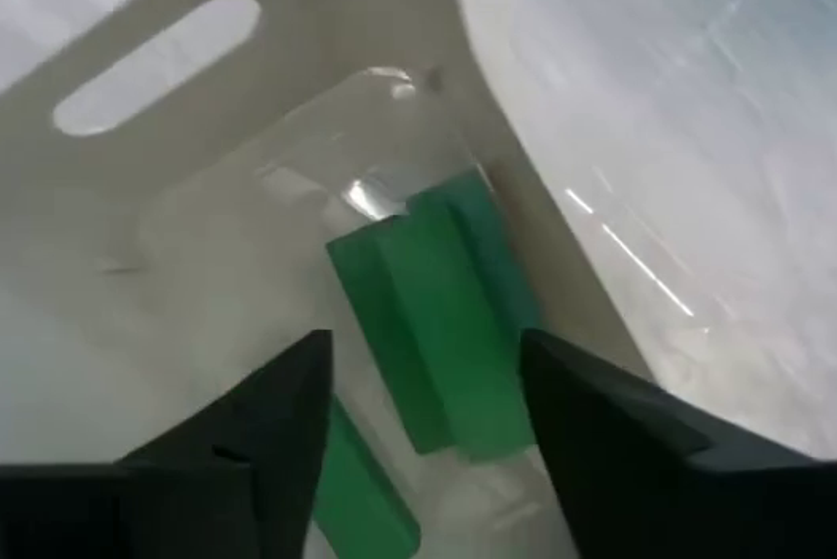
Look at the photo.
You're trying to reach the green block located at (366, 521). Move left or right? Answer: Left.
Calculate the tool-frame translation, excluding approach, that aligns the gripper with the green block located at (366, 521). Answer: Left by 0.7 inches, then down by 3.2 inches.
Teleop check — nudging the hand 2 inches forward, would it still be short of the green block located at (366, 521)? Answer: No.
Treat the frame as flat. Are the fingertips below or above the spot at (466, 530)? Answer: Above.
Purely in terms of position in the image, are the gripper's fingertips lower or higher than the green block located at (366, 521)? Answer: Higher.
